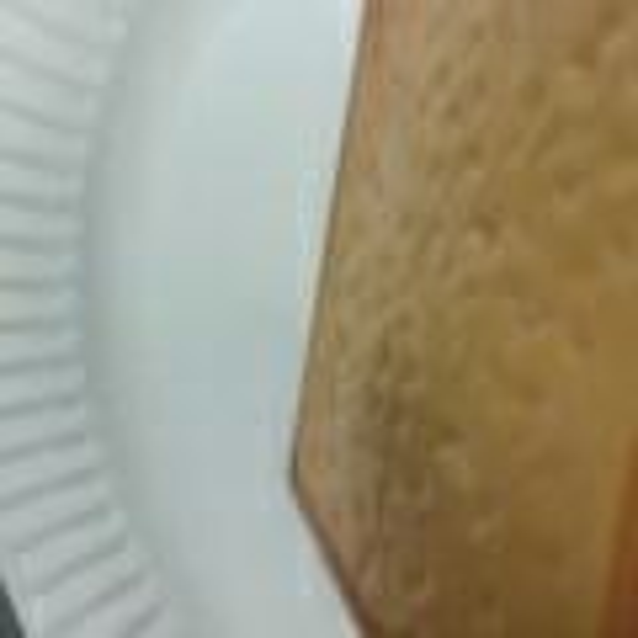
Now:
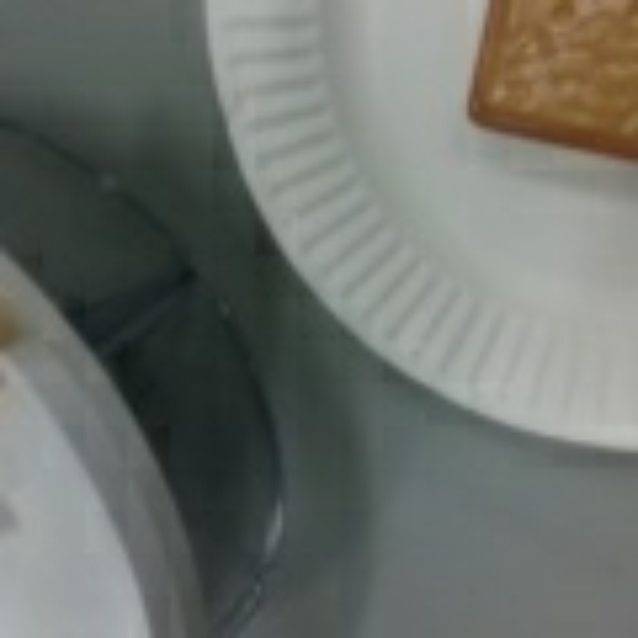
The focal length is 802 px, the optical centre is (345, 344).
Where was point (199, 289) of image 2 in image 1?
out of view
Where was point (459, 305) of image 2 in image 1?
out of view
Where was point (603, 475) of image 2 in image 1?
out of view
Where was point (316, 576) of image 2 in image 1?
out of view
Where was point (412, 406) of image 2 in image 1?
out of view
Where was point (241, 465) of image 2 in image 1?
out of view
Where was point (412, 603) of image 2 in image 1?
out of view
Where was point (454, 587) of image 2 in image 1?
out of view
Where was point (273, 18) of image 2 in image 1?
[12, 281]
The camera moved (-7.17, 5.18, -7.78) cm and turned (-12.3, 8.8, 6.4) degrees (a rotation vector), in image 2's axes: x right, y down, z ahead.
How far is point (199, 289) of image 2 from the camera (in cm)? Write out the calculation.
Same point in image 1: out of view, so can't triangulate
Estimated depth ~ 27.7 cm
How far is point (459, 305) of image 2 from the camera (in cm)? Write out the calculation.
Same point in image 1: out of view, so can't triangulate
Estimated depth ~ 23.5 cm
